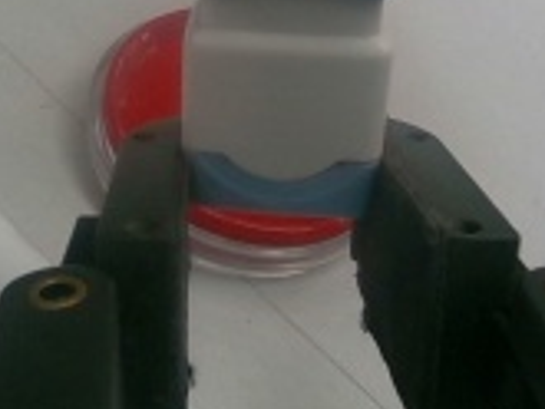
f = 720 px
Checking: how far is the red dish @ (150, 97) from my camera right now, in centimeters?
~17.2 centimetres

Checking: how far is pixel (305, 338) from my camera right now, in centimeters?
~16.3 centimetres

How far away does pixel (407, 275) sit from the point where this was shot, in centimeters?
~8.4 centimetres

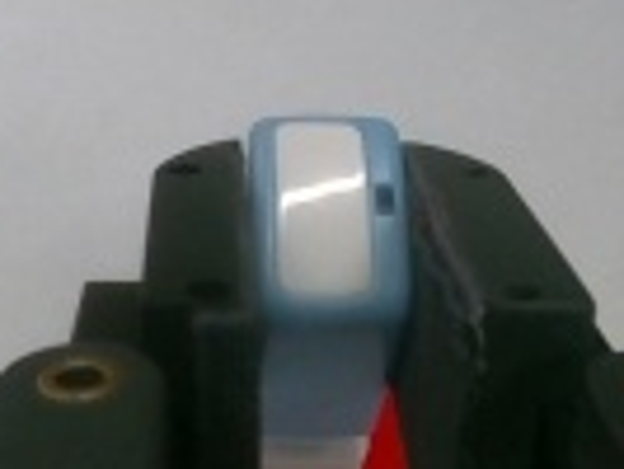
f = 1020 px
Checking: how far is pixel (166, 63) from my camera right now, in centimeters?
~23.8 centimetres

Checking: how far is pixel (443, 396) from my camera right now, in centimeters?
~9.2 centimetres

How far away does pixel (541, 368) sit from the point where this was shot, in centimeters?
~8.5 centimetres

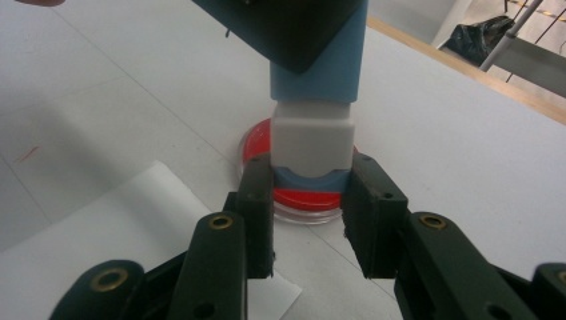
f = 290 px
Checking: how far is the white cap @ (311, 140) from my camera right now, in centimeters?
~8.8 centimetres

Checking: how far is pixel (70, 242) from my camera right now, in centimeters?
~13.2 centimetres

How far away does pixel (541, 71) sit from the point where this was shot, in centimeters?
~133.5 centimetres

